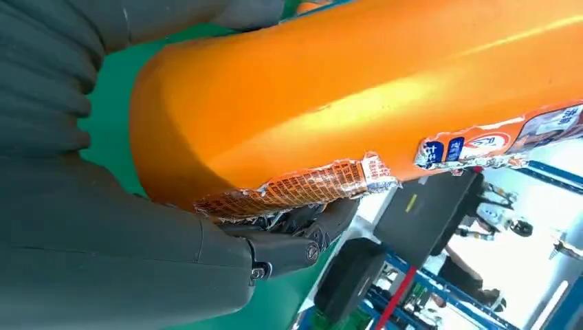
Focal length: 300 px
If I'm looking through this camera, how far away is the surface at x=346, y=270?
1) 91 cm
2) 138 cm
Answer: 1)
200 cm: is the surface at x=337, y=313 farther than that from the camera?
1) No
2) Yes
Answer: 1)
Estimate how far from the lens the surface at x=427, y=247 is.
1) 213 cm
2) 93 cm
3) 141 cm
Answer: 2)
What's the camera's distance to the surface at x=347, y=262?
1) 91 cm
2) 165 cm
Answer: 1)
